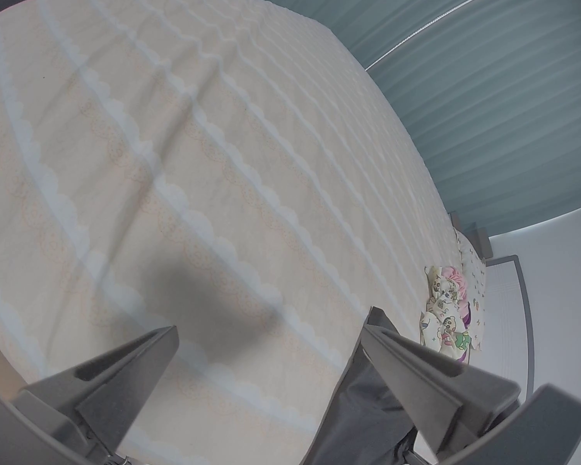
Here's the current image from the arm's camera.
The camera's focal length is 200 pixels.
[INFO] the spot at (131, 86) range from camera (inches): 4.9
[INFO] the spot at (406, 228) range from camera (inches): 18.1
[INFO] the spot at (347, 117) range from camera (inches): 16.3
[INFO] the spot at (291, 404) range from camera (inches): 6.1
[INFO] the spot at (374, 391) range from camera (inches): 8.4
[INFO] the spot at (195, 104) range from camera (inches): 6.6
